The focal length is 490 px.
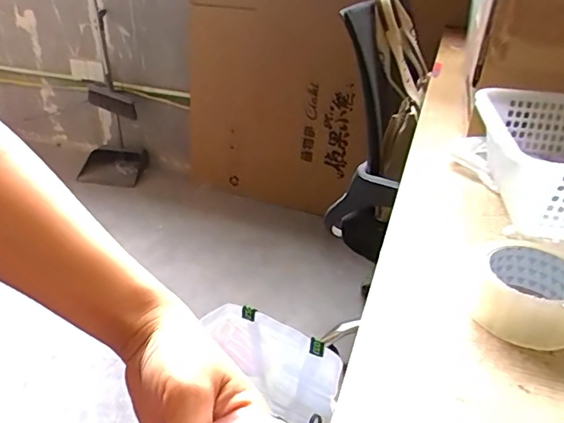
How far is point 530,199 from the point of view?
0.553 m

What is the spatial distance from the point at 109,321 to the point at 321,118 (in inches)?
73.87

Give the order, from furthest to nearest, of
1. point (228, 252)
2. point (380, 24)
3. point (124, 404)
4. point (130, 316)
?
point (228, 252) → point (124, 404) → point (380, 24) → point (130, 316)

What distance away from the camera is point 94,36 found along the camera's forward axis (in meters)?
2.382

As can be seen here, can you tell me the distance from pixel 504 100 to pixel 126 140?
216.7cm

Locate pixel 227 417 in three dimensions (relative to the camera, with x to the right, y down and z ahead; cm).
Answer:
(-2.6, 9.8, 23.4)

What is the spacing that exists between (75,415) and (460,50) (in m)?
1.443

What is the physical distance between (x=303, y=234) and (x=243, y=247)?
0.905 ft

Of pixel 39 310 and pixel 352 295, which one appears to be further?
pixel 352 295

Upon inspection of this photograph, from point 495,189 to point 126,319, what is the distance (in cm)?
56.6

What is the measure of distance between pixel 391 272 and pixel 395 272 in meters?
0.012

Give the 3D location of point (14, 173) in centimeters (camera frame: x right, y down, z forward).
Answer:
(-15.8, -2.2, 28.2)

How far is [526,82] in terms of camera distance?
774 mm

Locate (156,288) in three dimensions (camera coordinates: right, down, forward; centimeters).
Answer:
(-7.3, 4.5, 28.2)

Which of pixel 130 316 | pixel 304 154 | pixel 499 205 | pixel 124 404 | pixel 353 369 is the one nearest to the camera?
pixel 130 316

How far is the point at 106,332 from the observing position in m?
0.282

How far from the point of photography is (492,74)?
790 millimetres

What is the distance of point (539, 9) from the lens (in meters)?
0.613

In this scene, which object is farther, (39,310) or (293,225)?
(293,225)

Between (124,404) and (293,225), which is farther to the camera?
(293,225)

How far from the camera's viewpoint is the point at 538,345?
0.431 meters

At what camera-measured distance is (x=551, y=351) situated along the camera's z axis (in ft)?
1.407

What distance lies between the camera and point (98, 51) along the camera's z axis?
2392 mm
